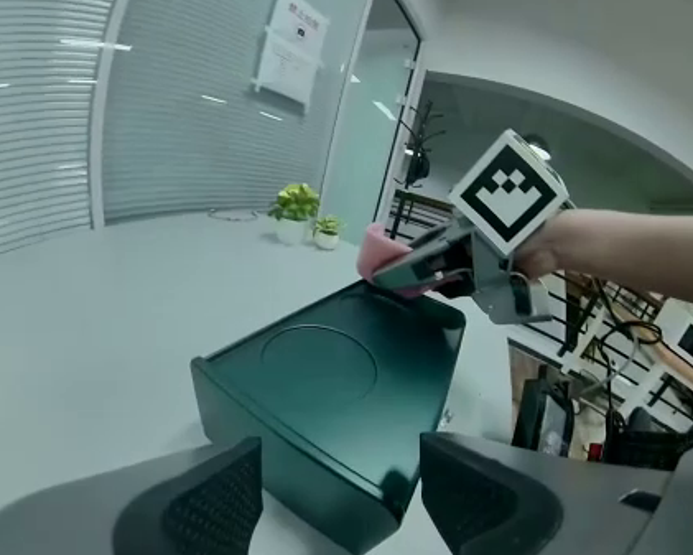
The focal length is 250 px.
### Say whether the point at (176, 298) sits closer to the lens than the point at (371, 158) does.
yep

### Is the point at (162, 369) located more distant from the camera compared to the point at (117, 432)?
yep

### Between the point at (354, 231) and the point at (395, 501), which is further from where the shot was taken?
point at (354, 231)

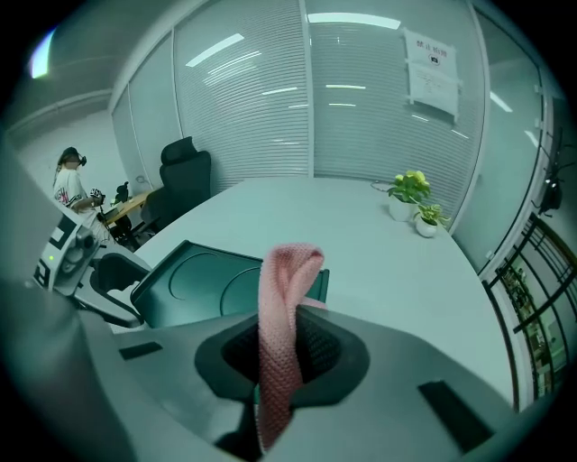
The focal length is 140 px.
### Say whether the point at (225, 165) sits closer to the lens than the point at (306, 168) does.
nope

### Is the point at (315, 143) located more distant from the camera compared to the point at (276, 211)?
yep

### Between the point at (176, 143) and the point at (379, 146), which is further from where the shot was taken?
point at (176, 143)

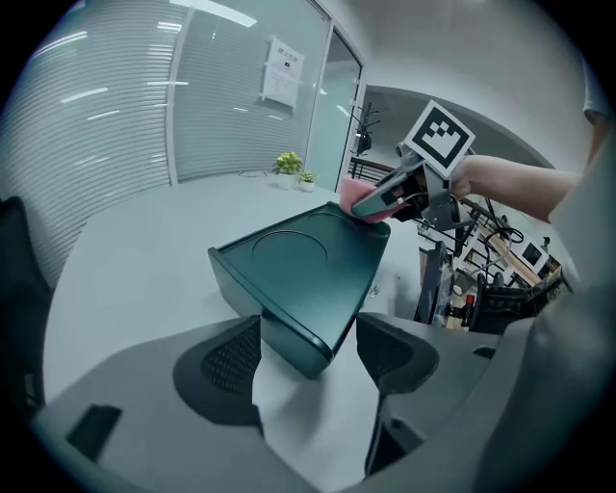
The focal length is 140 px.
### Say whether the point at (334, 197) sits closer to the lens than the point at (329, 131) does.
yep

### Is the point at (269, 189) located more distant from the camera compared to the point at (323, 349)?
yep

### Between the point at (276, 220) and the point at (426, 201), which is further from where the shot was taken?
point at (276, 220)

